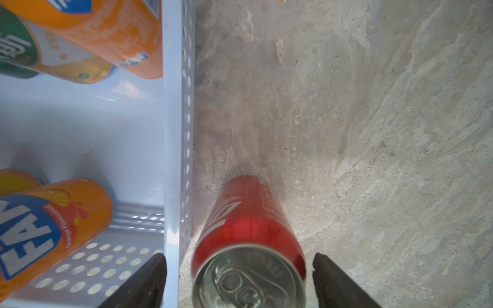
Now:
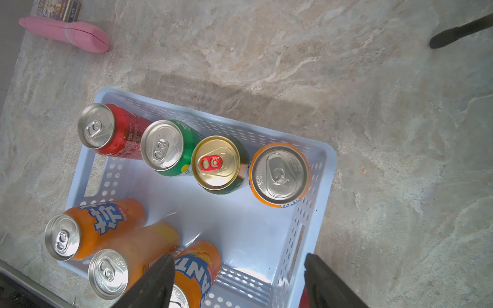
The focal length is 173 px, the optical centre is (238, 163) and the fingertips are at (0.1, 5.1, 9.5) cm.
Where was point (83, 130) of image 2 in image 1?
out of view
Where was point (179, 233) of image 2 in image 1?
[39, 180]
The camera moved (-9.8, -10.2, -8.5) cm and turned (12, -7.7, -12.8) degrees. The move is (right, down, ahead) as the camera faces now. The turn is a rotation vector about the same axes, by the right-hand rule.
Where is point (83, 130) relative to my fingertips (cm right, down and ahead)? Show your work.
Same point in image 1: out of view, so can't triangulate
Depth ≈ 22.4 cm
Right of the camera ≈ -20.1 cm
Down from the camera ≈ -4.0 cm
Offset = (right, down, depth) − fingertips = (-20.1, -4.0, 22.4) − (0.1, 5.1, 9.5) = (-20.2, -9.1, 12.9) cm
Between the fingers? no
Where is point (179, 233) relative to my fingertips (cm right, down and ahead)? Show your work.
Same point in image 1: (39, 180)
Lens distortion: small
Without the rotation = (39, 180) rotated by (-12, 7.7, 12.8) degrees = (81, 175)
Disparity in x = 81 − 179 = -98 px
Pixels from centre = 81 − 238 = -157 px
Depth = (focal length × move right − pixels from centre × move ahead) ÷ disparity = (173 × (-9.8) − (-157) × (-8.5)) ÷ (-98) = (-1695.4 − 1334.5) ÷ (-98) = -3029.9 ÷ (-98) = 30.9 cm
Right of the camera ≈ -10.5 cm
Down from the camera ≈ 11.7 cm
Offset = (right, down, depth) − fingertips = (-10.5, 11.7, 30.9) − (0.1, 5.1, 9.5) = (-10.6, 6.6, 21.4) cm
Between the fingers? no
